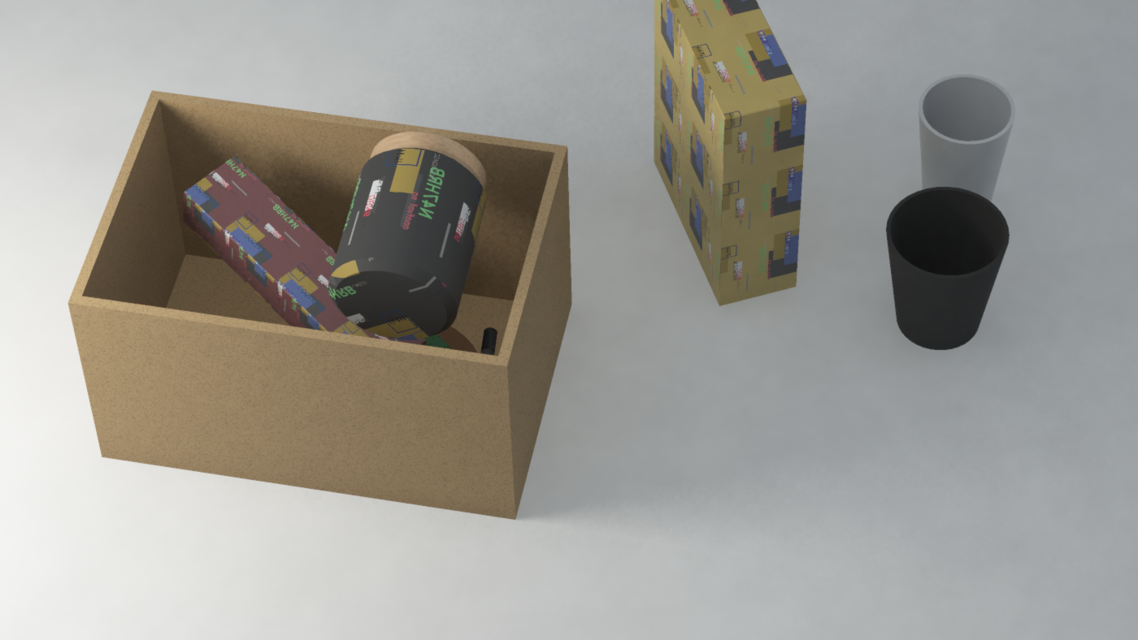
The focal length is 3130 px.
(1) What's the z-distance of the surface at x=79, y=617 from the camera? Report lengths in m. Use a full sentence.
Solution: In camera coordinates, the surface at x=79, y=617 has a depth of 2.13 m.
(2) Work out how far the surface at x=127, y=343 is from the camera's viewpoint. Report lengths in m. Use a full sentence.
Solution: From where the picture was taken, the surface at x=127, y=343 is about 2.11 m away.
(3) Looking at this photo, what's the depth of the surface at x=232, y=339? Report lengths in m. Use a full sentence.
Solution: From the lens, the surface at x=232, y=339 is about 2.08 m away.
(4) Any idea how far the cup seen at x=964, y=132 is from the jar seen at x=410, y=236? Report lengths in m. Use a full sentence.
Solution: In the real scene, the cup seen at x=964, y=132 and the jar seen at x=410, y=236 are separated by 0.48 m, point to point.
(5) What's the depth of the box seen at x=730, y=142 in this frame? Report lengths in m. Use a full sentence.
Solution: The box seen at x=730, y=142 lies at roughly 2.16 m from the camera.
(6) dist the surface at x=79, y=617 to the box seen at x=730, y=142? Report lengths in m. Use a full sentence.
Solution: Taking depth into account, the surface at x=79, y=617 and the box seen at x=730, y=142 are 0.55 m apart.
